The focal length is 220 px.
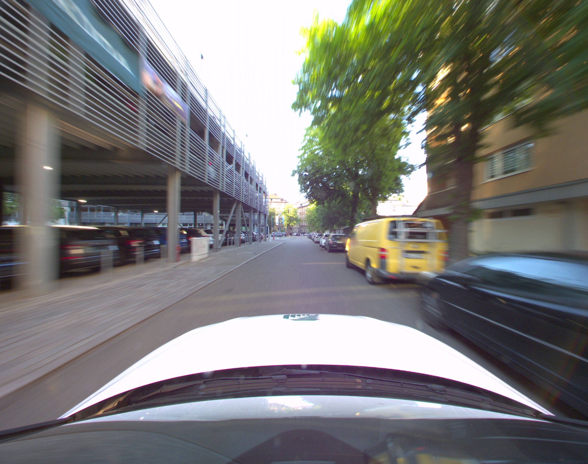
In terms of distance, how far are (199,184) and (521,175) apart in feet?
57.8

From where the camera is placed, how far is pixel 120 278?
6888mm

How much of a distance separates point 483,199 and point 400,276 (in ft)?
27.4

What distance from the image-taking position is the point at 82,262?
686 centimetres

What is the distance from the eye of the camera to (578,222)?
24.7 ft

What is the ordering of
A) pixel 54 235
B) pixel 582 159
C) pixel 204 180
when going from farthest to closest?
pixel 204 180 > pixel 582 159 > pixel 54 235

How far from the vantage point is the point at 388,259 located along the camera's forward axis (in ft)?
19.1

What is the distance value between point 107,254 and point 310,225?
6511 centimetres

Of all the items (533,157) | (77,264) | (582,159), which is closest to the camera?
(77,264)

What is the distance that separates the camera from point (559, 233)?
8.09 m

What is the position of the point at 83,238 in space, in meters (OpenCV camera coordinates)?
(-6.72, 0.24, 6.88)

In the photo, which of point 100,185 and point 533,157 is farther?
point 100,185

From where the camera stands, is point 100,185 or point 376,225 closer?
point 376,225

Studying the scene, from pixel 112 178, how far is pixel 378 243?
1858cm

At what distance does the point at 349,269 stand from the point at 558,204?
801 cm

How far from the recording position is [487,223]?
11.3 m

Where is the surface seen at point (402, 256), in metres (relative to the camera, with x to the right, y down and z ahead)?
(2.76, 0.68, 5.80)

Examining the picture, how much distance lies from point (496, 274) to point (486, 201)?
9.84 m

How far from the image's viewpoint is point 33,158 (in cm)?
505

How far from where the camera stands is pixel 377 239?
6.10 metres

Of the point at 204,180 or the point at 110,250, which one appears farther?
the point at 204,180

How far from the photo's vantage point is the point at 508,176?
32.8ft

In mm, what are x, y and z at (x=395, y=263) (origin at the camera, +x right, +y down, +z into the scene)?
(2362, 781, 5358)
